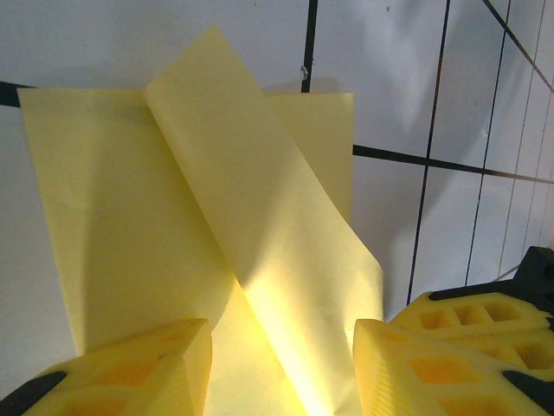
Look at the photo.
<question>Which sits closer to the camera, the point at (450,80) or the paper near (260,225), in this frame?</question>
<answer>The paper near (260,225), by the look of it.</answer>
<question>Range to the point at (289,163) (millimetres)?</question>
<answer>Depth: 100 mm.</answer>
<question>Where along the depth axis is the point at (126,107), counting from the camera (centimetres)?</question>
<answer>The camera is 7.3 cm from the point at (126,107).</answer>
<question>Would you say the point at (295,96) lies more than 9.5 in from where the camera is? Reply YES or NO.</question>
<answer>NO</answer>
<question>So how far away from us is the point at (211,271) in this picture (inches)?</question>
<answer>Its depth is about 3.7 in.</answer>
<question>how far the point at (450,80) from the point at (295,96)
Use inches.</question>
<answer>~4.9 in</answer>
